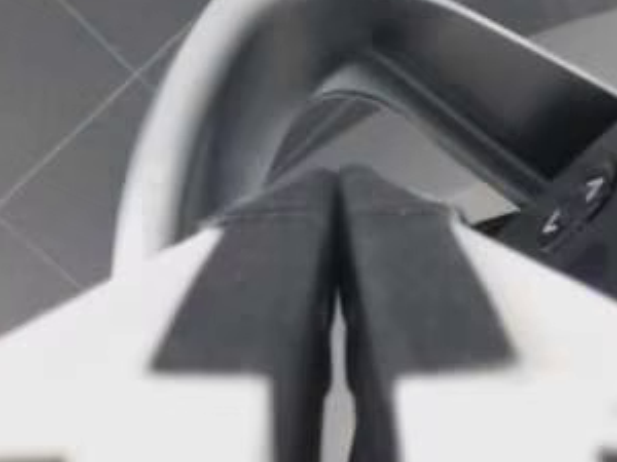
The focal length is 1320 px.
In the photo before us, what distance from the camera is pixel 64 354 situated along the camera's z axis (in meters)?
0.07

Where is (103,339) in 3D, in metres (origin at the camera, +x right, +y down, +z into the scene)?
(-0.012, 0.006, 0.076)

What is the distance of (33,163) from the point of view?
0.32 meters

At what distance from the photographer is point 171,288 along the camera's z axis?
85 millimetres

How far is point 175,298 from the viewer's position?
0.274ft

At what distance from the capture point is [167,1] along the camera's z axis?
31.5cm

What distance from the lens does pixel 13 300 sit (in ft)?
1.11

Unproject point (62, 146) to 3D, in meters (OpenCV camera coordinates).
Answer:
(-0.060, -0.021, 0.323)

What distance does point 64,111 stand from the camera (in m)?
0.32

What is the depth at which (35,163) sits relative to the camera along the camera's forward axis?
0.32 meters

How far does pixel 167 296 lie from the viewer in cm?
8.4
